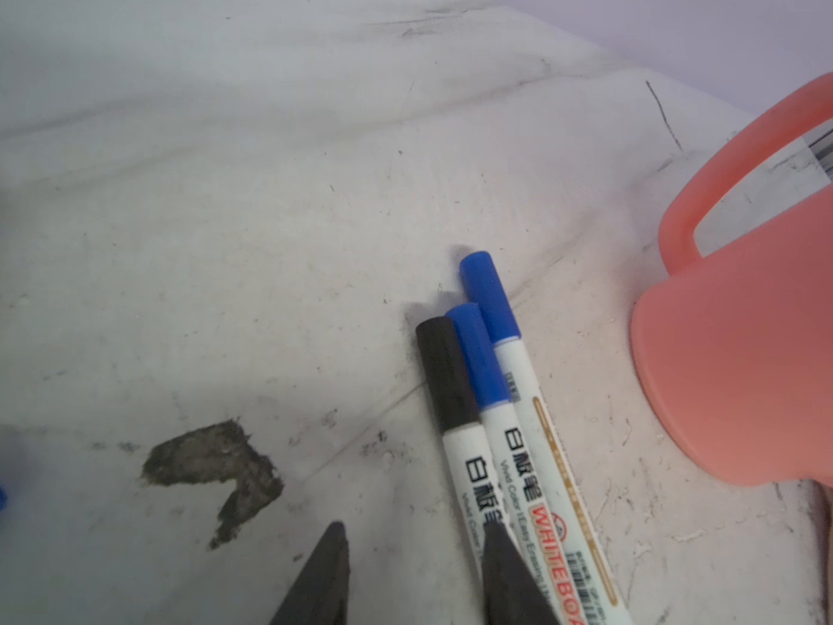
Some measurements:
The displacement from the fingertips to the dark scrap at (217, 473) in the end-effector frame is 51 millimeters to the left, 8 millimeters up and 15 millimeters forward.
